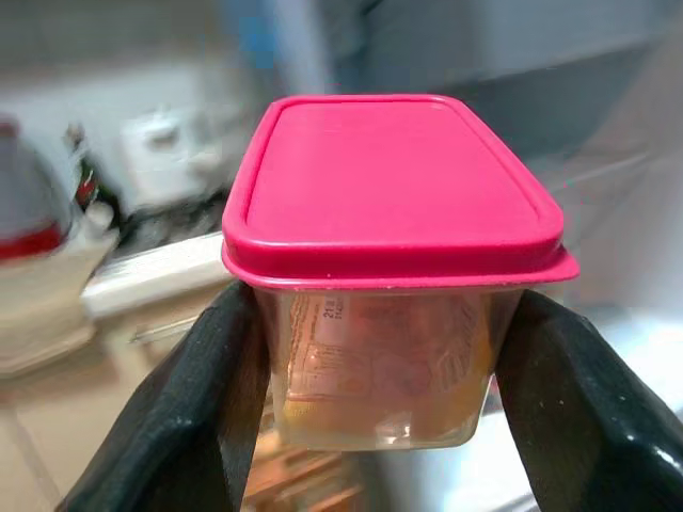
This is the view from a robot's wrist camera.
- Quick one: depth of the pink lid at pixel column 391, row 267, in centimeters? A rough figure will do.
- 7 centimeters, roughly.
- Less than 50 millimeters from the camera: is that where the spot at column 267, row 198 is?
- nope
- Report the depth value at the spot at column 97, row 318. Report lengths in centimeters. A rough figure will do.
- Maybe 60 centimeters.
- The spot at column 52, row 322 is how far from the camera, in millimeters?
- It's about 575 millimeters away.
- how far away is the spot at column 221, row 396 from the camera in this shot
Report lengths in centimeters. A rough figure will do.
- It's 6 centimeters away.
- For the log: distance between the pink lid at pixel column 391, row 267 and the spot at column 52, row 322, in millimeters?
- approx 651 millimeters
